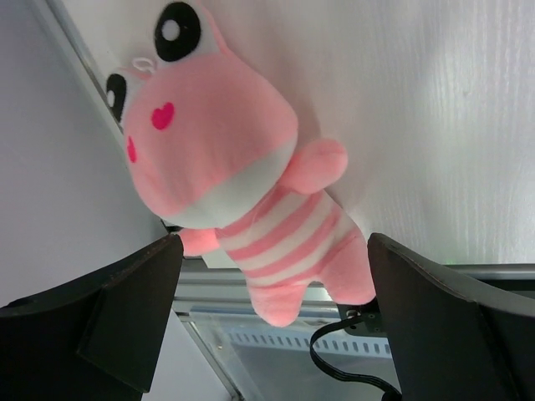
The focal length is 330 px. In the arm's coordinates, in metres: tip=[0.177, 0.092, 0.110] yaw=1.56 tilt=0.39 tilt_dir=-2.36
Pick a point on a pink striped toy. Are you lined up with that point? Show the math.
Pink striped toy: pixel (216, 166)
Going straight down, the gripper lands at: (296, 192)
Gap right in the image ≈ -0.034 m
Gap up in the image ≈ 0.026 m
Image right, in the arm's axes = (cos(yaw), sin(yaw)) = (cos(1.56), sin(1.56)) = (0.011, 1.000)
Image up, in the arm's axes = (-sin(yaw), cos(yaw)) = (-1.000, 0.011)
Move = gap right × image right + gap up × image up = -0.034 × (0.011, 1.000) + 0.026 × (-1.000, 0.011) = (-0.026, -0.034) m
Goal = tip + move = (0.177, 0.092) + (-0.026, -0.034) = (0.151, 0.058) m
Distance to move = √((-0.026)² + (-0.034)²) = 0.043 m
Lined up (within 0.02 m)? 0.043 ≥ 0.02, so no
